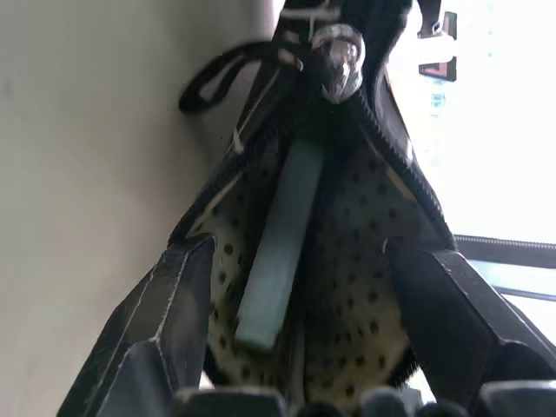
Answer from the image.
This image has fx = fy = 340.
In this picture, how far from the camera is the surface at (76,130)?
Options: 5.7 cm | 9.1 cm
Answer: 9.1 cm
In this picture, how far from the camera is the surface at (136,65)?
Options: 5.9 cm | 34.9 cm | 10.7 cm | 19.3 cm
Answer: 10.7 cm
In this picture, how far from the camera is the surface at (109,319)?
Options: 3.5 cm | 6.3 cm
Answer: 6.3 cm
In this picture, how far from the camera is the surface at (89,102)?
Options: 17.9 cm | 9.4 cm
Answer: 9.4 cm
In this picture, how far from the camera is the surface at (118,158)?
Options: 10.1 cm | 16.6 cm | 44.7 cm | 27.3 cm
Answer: 10.1 cm
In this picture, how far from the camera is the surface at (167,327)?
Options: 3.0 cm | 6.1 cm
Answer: 6.1 cm
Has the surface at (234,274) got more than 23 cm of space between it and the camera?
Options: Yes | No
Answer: No
